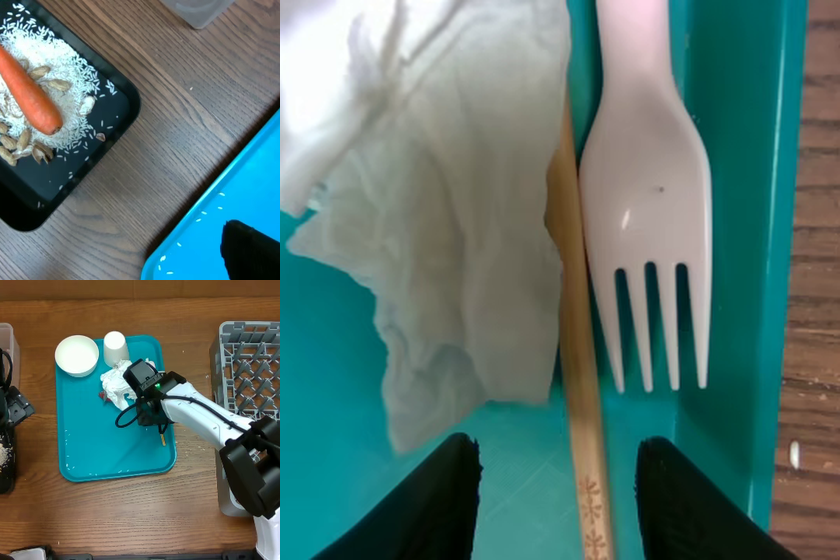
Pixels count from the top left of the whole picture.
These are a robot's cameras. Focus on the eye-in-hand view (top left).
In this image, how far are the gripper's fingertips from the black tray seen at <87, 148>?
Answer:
Something like 7.1 in.
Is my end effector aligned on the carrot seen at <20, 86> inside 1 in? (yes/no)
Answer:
No.
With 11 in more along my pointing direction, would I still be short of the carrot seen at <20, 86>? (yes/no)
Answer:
No.
